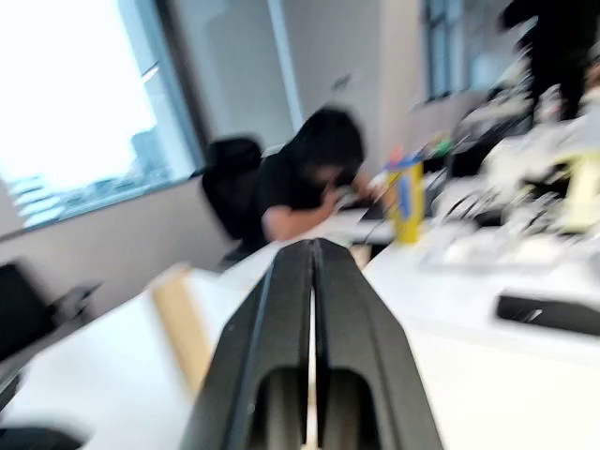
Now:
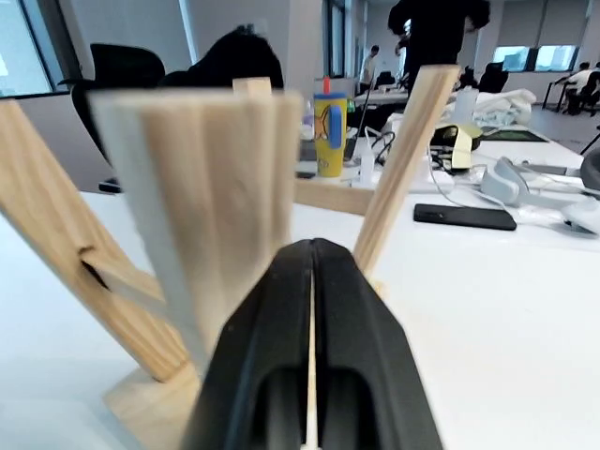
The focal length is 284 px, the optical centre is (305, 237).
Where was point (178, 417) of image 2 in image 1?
out of view
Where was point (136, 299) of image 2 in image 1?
out of view
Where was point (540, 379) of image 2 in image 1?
out of view
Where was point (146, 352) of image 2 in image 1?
out of view
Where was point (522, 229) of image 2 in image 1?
out of view
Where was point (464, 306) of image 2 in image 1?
out of view
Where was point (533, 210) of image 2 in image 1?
out of view
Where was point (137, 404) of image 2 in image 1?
out of view
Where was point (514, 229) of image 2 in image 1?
out of view
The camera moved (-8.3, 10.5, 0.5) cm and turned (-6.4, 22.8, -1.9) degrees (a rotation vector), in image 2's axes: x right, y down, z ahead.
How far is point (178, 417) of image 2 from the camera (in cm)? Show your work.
Same point in image 1: out of view, so can't triangulate
Estimated depth: about 20.5 cm
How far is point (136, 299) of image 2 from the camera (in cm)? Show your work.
Same point in image 1: out of view, so can't triangulate
Estimated depth: about 16.2 cm
